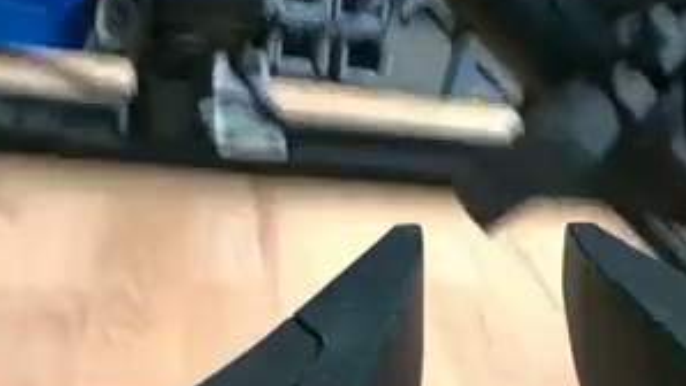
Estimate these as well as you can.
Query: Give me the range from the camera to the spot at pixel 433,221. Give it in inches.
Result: 21.2 in
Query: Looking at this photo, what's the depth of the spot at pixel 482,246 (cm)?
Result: 52.2 cm
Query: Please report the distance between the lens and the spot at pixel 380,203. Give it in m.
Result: 0.547 m
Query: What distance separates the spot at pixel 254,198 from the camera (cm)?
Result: 52.1 cm
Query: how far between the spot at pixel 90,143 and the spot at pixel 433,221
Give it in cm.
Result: 24.0 cm
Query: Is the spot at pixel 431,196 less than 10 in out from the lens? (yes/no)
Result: No
